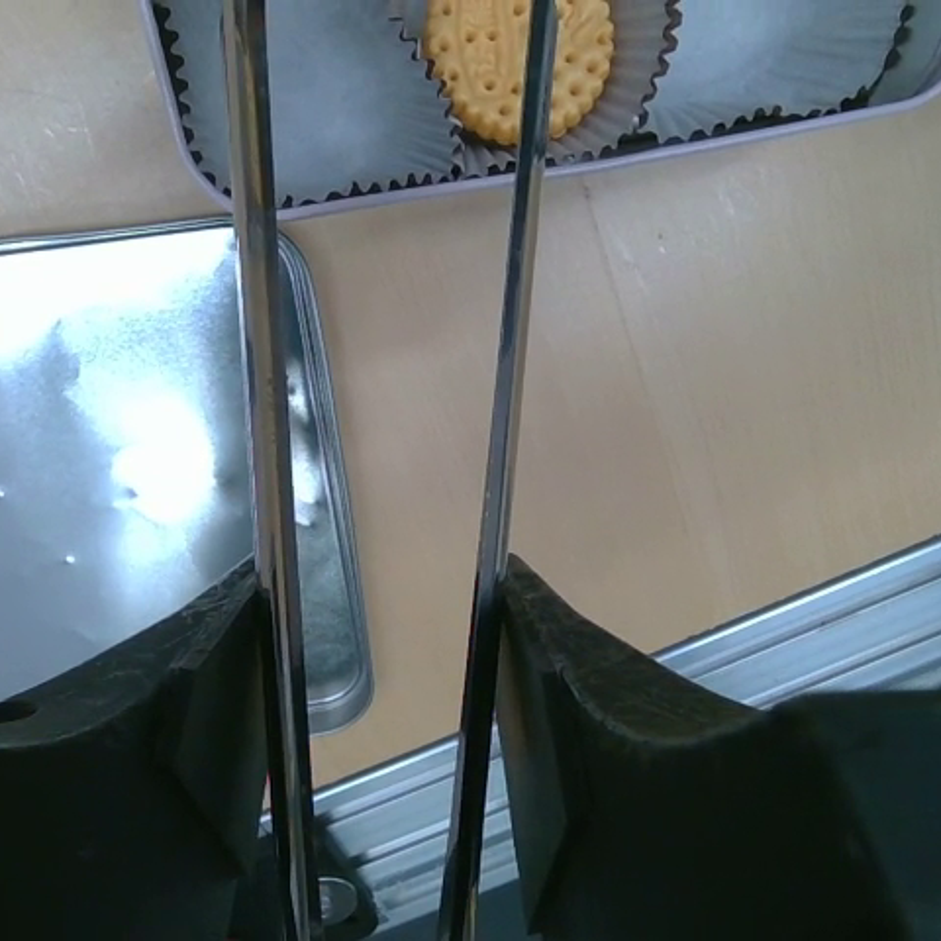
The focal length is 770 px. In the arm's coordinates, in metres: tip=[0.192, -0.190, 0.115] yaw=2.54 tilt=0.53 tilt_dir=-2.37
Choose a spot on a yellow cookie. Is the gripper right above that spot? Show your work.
Yellow cookie: pixel (475, 38)
Going straight down, the gripper lands at: (360, 408)
Offset right in the picture ≈ 0.031 m
Offset up in the picture ≈ 0.104 m
Picture right, in the arm's axes = (cos(yaw), sin(yaw)) = (cos(2.54), sin(2.54)) = (-0.824, 0.566)
Picture up, in the arm's axes = (-sin(yaw), cos(yaw)) = (-0.566, -0.824)
Move = offset right · picture right + offset up · picture up = 0.031 · (-0.824, 0.566) + 0.104 · (-0.566, -0.824) = (-0.084, -0.068) m
Target = tip + move = (0.192, -0.190) + (-0.084, -0.068) = (0.108, -0.258) m
Length of the move = √((-0.084)² + (-0.068)²) = 0.108 m
Lined up (within 0.02 m)? 0.108 ≥ 0.02, so no
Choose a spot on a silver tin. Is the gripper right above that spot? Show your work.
Silver tin: pixel (16, 479)
Going straight down, the gripper lands at: (360, 408)
Offset right in the picture ≈ -0.111 m
Offset up in the picture ≈ -0.018 m
Picture right, in the arm's axes = (cos(yaw), sin(yaw)) = (cos(2.54), sin(2.54)) = (-0.824, 0.566)
Picture up, in the arm's axes = (-sin(yaw), cos(yaw)) = (-0.566, -0.824)
Move = offset right · picture right + offset up · picture up = -0.111 · (-0.824, 0.566) + (-0.018) · (-0.566, -0.824) = (0.102, -0.048) m
Target = tip + move = (0.192, -0.190) + (0.102, -0.048) = (0.294, -0.238) m
Length of the move = √(0.102² + (-0.048)²) = 0.113 m
Lined up (within 0.02 m)? 0.113 ≥ 0.02, so no
